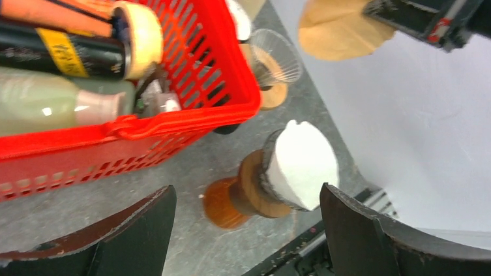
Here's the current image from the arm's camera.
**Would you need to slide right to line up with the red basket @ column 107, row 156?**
No.

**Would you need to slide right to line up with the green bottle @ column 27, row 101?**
No.

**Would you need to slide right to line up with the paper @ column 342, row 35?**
Yes.

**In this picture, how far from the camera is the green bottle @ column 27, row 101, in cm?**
Approximately 28.8 cm.

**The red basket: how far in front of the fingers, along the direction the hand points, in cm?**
Around 10.6 cm forward.

